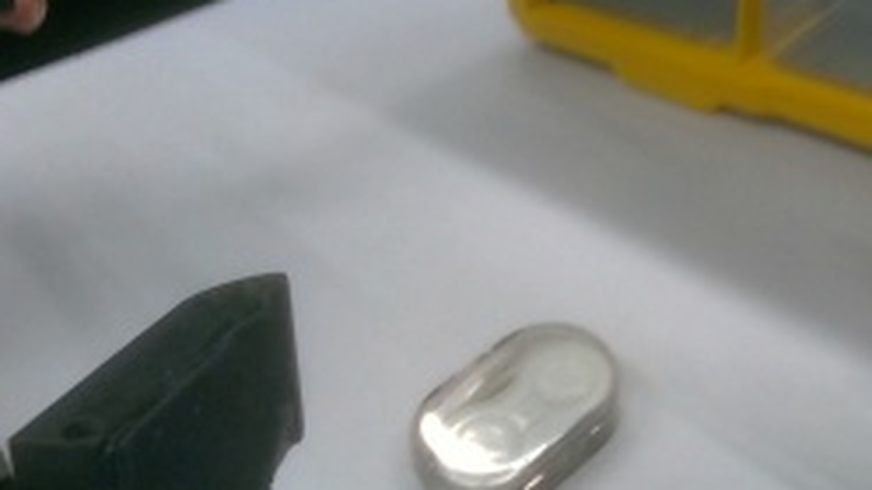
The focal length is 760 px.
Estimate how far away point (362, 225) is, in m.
0.31
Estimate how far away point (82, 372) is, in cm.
26.1
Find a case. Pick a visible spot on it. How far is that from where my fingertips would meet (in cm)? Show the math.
Where the fingertips would meet: pixel (608, 299), depth ≈ 11.2 cm
Case: pixel (516, 418), depth ≈ 20.6 cm
Forward = object depth - fingertip depth = 20.6 - 11.2 = 9.4 cm
Right of the fingertips ≈ -1.7 cm
Down from the fingertips ≈ 3.8 cm
Straight-line distance = √(forward² + right² + down²) = √(9.4² + (-1.7)² + 3.8²) = 10.3 cm
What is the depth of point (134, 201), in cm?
33.8
